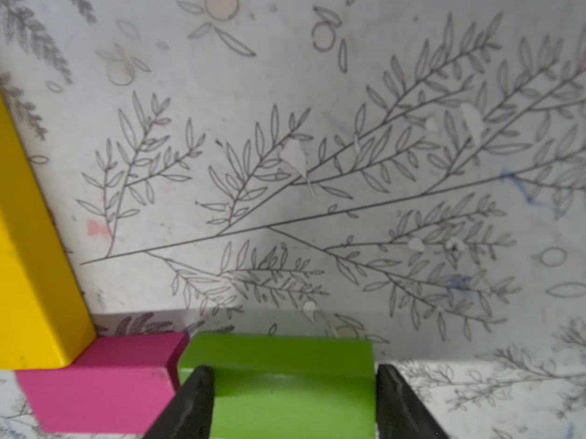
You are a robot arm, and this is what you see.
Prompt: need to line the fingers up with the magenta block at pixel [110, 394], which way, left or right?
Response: left

